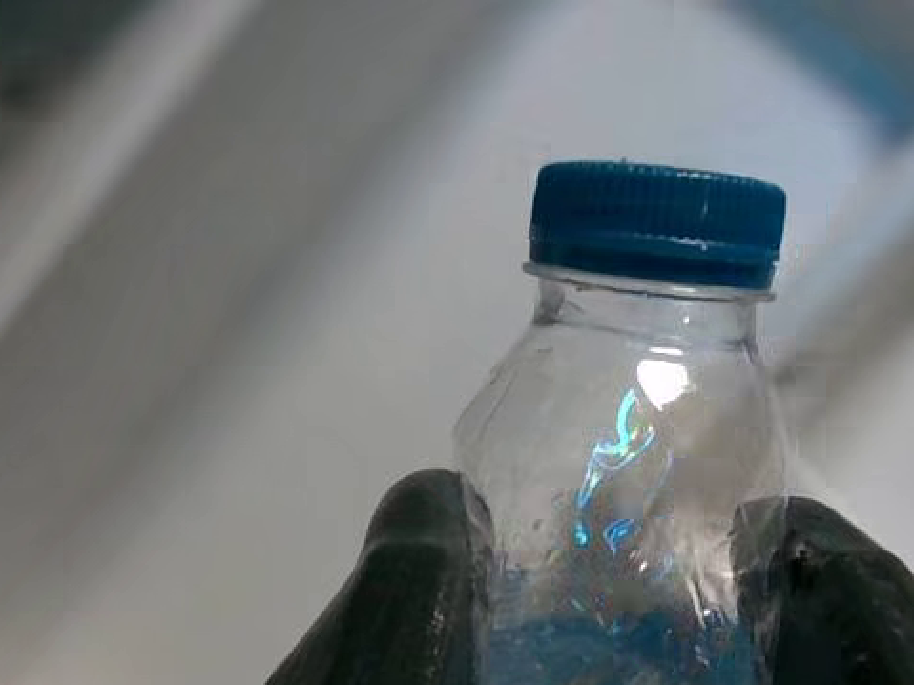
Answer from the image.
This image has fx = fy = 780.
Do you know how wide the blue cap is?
roughly 11 millimeters
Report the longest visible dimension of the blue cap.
roughly 28 millimeters
